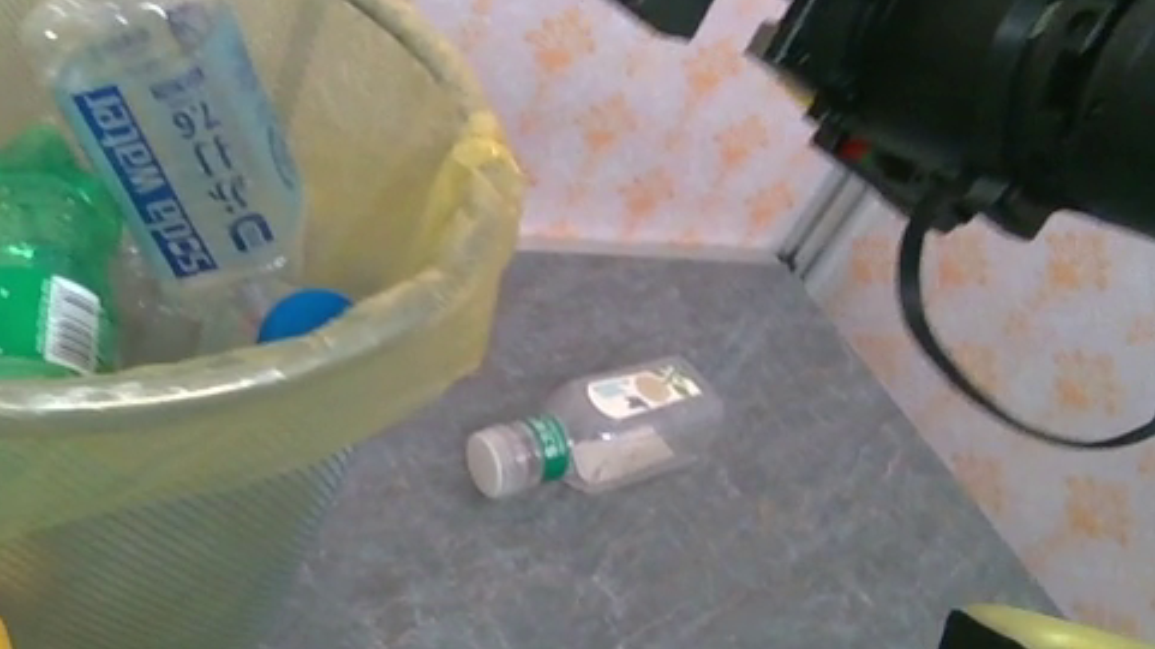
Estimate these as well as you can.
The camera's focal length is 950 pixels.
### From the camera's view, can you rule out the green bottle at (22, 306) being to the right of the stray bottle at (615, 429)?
yes

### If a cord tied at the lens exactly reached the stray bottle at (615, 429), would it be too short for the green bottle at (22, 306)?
no

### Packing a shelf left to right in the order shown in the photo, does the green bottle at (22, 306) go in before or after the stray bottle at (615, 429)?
before

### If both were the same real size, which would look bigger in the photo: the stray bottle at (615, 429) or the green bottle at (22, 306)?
the green bottle

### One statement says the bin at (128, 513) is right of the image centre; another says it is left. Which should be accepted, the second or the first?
the second

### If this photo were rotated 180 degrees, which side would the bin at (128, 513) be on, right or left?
right

